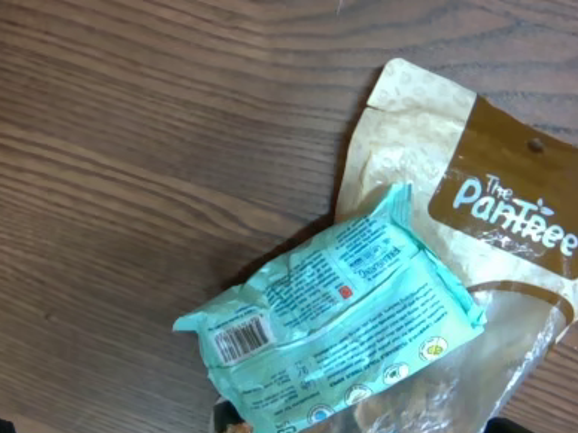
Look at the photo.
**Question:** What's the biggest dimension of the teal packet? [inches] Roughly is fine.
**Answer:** 4 inches

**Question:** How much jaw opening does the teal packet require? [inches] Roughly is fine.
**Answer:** 3 inches

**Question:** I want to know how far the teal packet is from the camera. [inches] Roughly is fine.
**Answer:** 8 inches

